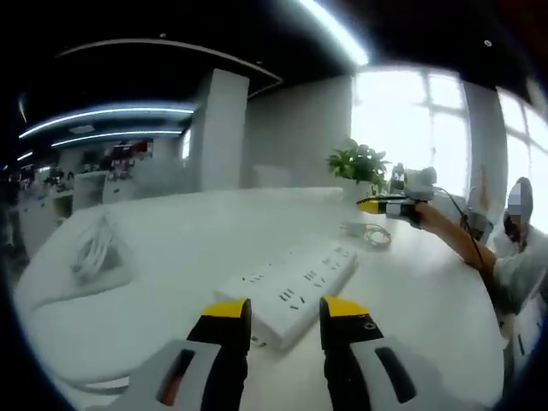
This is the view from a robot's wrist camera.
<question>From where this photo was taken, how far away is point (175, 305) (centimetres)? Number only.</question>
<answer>15.6</answer>
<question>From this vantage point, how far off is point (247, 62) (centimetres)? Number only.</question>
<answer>205.7</answer>
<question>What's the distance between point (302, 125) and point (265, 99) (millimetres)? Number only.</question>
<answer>1258</answer>
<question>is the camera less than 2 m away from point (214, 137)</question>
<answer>No</answer>
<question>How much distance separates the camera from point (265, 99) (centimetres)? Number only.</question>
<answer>329.3</answer>
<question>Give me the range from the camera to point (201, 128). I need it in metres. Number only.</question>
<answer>2.377</answer>
